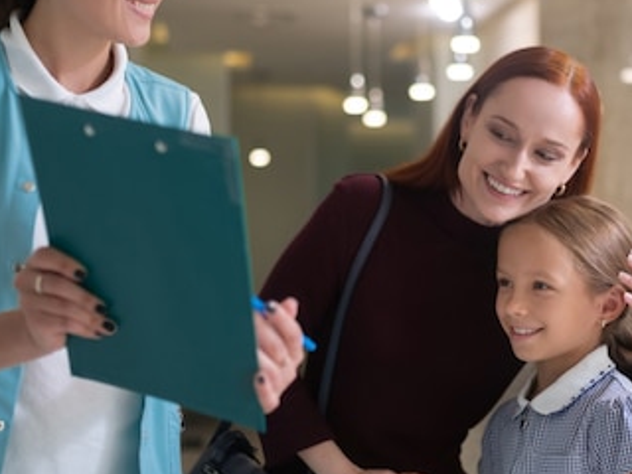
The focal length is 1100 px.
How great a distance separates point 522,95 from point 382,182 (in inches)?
10.9

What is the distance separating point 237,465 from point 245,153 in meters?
13.3

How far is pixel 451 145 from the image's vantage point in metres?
1.81

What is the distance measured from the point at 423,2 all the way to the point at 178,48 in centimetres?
337

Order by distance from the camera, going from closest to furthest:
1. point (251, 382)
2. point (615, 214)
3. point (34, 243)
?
point (251, 382) < point (34, 243) < point (615, 214)

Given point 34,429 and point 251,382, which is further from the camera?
point 34,429

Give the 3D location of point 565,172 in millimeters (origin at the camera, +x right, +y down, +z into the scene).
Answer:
(391, -100, 1699)

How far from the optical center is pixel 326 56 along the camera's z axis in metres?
12.8

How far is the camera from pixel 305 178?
15310 millimetres

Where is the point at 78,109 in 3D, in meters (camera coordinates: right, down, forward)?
(-0.23, -0.12, 1.08)

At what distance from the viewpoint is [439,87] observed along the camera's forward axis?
11.7 m

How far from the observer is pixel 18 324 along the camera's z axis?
1194 mm

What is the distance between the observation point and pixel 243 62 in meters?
13.1

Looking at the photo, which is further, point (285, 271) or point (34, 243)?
point (285, 271)

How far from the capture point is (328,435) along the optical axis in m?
1.71

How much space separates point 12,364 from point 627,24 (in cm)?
437

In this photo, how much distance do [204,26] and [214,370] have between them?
32.6 feet

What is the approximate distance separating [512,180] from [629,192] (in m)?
3.63

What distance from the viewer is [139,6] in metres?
1.40

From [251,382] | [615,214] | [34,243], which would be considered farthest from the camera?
[615,214]

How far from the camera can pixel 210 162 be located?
1.02 m

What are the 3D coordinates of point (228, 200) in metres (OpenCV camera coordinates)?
(-0.08, -0.03, 1.02)

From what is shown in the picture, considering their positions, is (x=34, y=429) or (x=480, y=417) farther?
(x=480, y=417)
